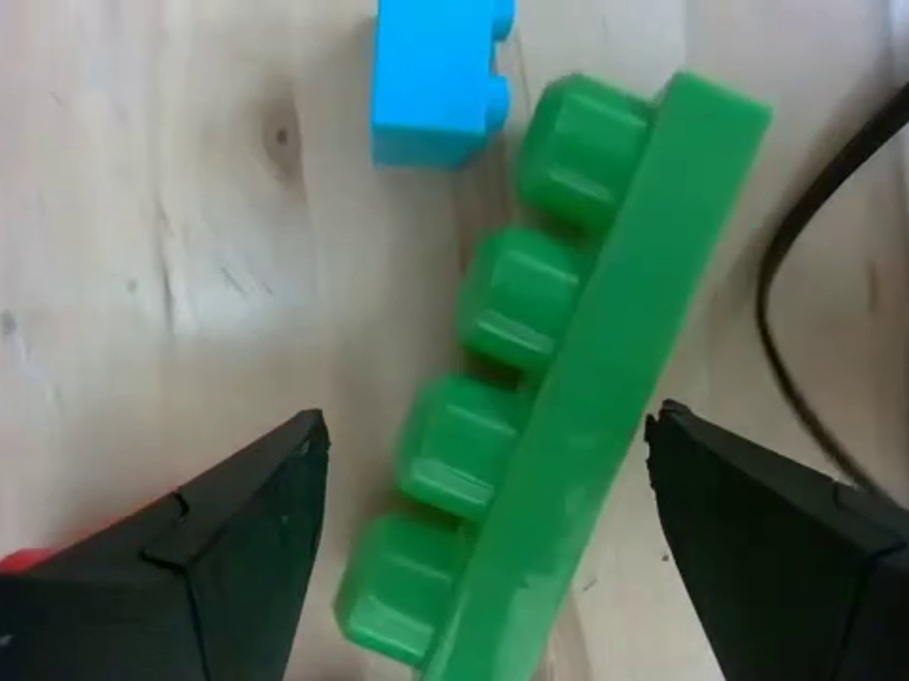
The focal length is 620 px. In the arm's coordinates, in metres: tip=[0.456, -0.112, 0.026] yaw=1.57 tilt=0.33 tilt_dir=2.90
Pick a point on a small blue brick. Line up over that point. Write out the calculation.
Small blue brick: at (435, 86)
Going straight down, the gripper lands at: (499, 440)
Error right in the image ≈ -0.012 m
Error up in the image ≈ 0.060 m
Image right, in the arm's axes = (cos(yaw), sin(yaw)) = (cos(1.57), sin(1.57)) = (0.001, 1.000)
Image up, in the arm's axes = (-sin(yaw), cos(yaw)) = (-1.000, 0.001)
Move = error right · image right + error up · image up = -0.012 · (0.001, 1.000) + 0.060 · (-1.000, 0.001) = (-0.060, -0.012) m
Goal = tip + move = (0.456, -0.112) + (-0.060, -0.012) = (0.396, -0.124) m
Distance to move = √((-0.060)² + (-0.012)²) = 0.061 m
Lined up before moving (within 0.02 m)? 0.061 ≥ 0.02, so no
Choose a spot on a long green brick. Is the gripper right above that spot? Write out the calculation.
Long green brick: at (558, 361)
Going straight down, the gripper lands at: (499, 440)
Error right in the image ≈ 0.010 m
Error up in the image ≈ 0.014 m
Image right, in the arm's axes = (cos(yaw), sin(yaw)) = (cos(1.57), sin(1.57)) = (0.001, 1.000)
Image up, in the arm's axes = (-sin(yaw), cos(yaw)) = (-1.000, 0.001)
Move = error right · image right + error up · image up = 0.010 · (0.001, 1.000) + 0.014 · (-1.000, 0.001) = (-0.014, 0.010) m
Goal = tip + move = (0.456, -0.112) + (-0.014, 0.010) = (0.442, -0.102) m
Distance to move = √((-0.014)² + 0.010²) = 0.017 m
Lined up (within 0.02 m)? 0.017 < 0.02, so yes
